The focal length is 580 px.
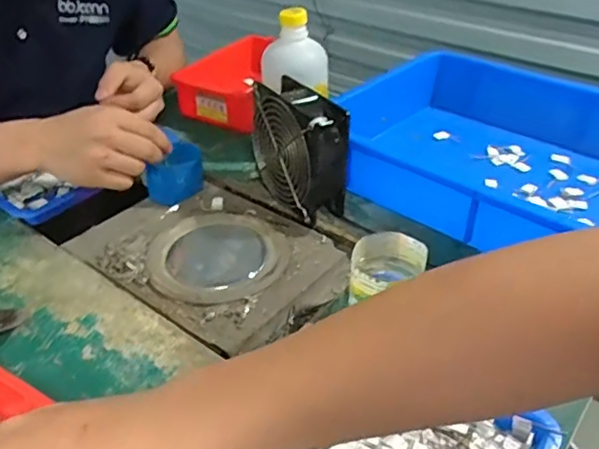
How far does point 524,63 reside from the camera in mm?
1175

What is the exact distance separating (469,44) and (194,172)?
80.2cm

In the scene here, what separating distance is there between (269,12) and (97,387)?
1187 millimetres

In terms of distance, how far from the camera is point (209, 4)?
1520 millimetres

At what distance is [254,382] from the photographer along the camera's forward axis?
0.258m

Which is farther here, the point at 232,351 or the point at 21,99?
the point at 21,99

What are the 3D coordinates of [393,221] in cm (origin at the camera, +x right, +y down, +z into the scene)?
(9.7, -0.3, 60.1)

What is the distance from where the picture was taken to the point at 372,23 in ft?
4.240

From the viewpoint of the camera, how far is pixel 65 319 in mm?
492

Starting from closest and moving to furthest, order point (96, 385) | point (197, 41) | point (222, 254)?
point (96, 385), point (222, 254), point (197, 41)

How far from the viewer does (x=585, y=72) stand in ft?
3.658

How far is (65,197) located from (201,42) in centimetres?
114.9

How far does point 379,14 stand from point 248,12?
0.373m

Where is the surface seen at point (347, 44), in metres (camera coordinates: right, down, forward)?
(0.112, -0.415, 1.354)

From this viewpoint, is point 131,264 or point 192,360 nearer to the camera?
point 192,360

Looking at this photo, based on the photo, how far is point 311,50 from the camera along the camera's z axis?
2.082 ft

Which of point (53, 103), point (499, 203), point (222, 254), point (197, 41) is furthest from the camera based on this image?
point (197, 41)

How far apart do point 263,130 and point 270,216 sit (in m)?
0.090

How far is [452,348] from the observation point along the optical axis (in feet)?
0.866

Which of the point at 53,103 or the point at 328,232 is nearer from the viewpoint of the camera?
the point at 328,232

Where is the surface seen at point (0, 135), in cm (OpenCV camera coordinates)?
(-28.1, -8.3, 54.3)

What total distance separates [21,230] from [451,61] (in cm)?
56.1

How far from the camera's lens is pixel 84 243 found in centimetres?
57.7
